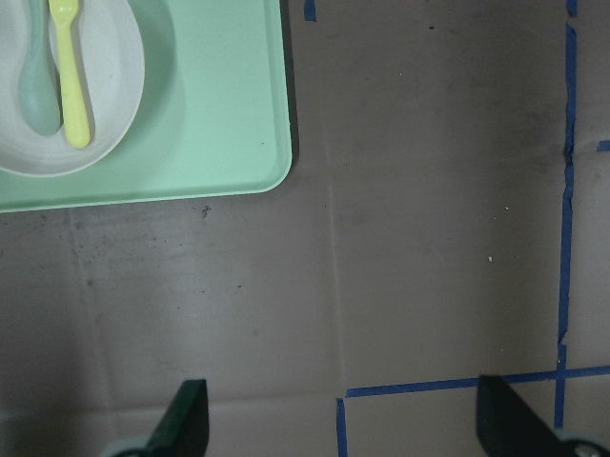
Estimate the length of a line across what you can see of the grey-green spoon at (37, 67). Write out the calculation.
Real size ~ 2.9 cm
Endpoints: (22, 69), (53, 66)
Size in pixels = sqrt((53 - 22)**2 + (69 - 66)**2) = 31 px
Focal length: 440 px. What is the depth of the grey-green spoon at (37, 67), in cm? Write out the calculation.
Depth = focal length * real size / size in pixels = 440 * 2.9 / 31 = 41.2 cm
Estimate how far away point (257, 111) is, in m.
0.411
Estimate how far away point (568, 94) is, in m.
0.414
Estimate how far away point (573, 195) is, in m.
0.435
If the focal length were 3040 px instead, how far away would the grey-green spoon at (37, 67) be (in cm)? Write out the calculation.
Depth = focal length * real size / size in pixels = 3040 * 2.9 / 31 = 284.4 cm
